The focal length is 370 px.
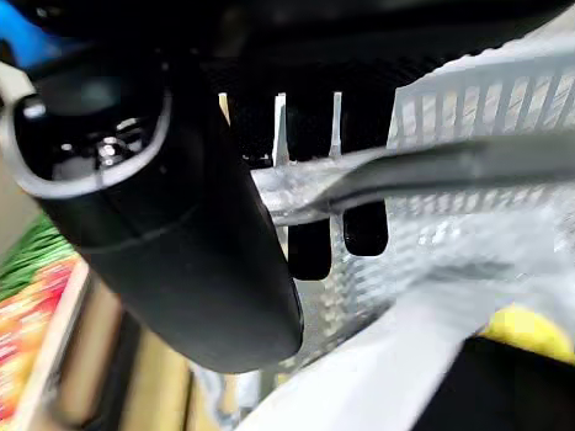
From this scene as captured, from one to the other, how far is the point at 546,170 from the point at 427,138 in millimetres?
249

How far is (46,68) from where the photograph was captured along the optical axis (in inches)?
1.90

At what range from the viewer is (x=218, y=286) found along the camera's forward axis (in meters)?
0.067

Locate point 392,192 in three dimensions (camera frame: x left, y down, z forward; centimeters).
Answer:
(-3.0, -0.7, 10.7)

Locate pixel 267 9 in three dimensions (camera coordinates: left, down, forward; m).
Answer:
(0.003, -0.027, 0.048)

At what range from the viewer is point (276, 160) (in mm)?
122

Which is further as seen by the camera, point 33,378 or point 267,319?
point 33,378

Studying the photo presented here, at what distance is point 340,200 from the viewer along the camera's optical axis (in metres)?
0.111

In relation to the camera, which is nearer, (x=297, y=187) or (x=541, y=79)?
(x=297, y=187)

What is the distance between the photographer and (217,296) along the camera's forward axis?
0.069m

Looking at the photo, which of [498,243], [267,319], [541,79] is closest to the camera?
[267,319]

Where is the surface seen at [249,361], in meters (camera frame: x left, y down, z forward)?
(0.010, 0.037, 0.096)

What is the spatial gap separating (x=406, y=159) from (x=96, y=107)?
0.255 ft

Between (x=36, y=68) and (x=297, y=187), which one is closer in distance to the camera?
(x=36, y=68)

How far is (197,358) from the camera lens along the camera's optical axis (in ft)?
0.304

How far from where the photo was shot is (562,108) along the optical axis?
303 mm

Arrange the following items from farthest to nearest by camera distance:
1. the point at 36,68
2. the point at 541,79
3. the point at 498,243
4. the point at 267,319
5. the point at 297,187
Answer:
1. the point at 498,243
2. the point at 541,79
3. the point at 297,187
4. the point at 267,319
5. the point at 36,68

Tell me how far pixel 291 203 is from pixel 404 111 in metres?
0.240

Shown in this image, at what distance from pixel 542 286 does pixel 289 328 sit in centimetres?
33.3

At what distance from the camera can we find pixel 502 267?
0.352 m

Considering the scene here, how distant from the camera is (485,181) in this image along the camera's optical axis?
9.9 centimetres

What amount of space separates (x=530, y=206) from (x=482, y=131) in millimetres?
105
